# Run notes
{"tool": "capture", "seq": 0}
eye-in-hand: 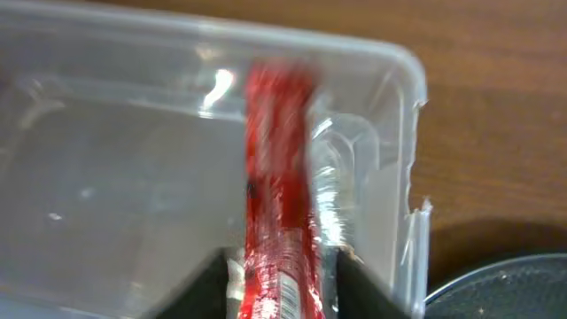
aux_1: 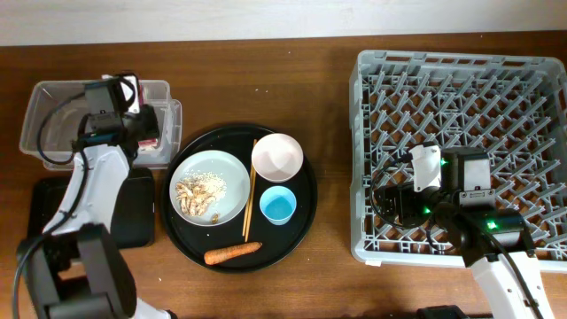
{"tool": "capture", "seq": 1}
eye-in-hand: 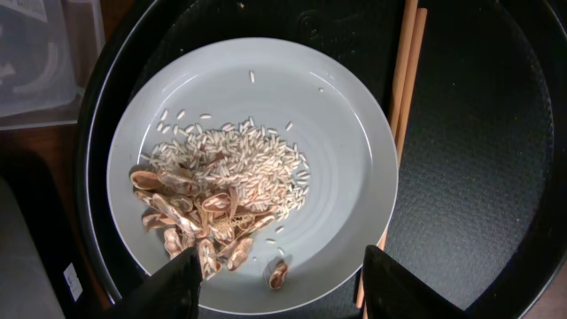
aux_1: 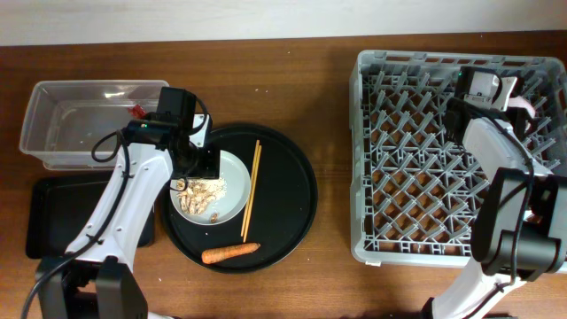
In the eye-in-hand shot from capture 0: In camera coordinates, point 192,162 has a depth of 23.7 centimeters.
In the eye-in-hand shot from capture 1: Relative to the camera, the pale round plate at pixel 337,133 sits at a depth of 20.0 centimeters.
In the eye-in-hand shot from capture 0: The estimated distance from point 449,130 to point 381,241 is 11.1 centimeters.
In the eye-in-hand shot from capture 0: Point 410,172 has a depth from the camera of 23.1 centimeters.
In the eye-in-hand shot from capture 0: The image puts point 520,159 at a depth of 23.2 centimeters.
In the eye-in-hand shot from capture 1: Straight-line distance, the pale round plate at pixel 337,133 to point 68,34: 18.0 centimeters.
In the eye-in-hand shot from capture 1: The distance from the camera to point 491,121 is 21.6 centimeters.
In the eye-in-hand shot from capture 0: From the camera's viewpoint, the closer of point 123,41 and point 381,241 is point 381,241.
